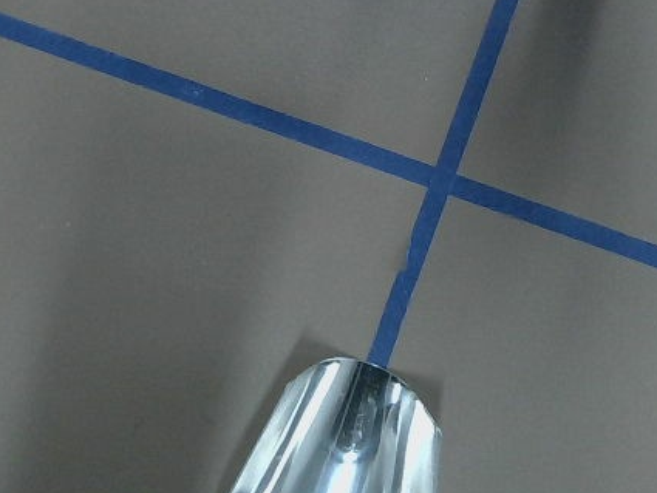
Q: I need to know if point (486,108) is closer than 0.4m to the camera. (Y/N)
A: Y
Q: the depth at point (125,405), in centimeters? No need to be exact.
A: 33cm
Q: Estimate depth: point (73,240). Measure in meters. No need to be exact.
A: 0.32m
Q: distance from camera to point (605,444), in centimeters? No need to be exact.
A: 33cm
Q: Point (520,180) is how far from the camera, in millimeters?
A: 322mm
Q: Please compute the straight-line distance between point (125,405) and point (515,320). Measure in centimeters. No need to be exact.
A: 18cm
